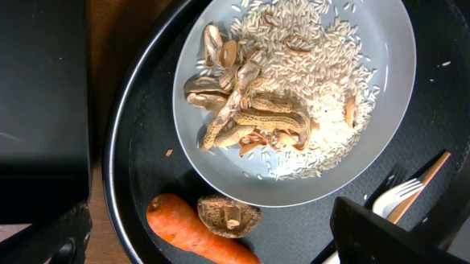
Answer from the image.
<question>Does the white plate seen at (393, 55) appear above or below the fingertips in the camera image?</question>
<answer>Above.</answer>
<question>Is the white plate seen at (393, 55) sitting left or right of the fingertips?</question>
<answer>Right.</answer>
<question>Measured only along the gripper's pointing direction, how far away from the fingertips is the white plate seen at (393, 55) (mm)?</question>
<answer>Approx. 135 mm.</answer>
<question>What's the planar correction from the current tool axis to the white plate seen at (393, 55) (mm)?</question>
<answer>Right 142 mm, up 29 mm.</answer>
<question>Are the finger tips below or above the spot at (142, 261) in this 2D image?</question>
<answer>Above.</answer>
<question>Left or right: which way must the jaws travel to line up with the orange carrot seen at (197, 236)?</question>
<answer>Left.</answer>
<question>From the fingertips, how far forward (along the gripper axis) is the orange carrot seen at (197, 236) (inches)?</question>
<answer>Approx. 3.1 in.</answer>
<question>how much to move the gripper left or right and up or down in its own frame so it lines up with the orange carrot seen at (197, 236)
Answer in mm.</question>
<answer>Left 13 mm, down 107 mm.</answer>
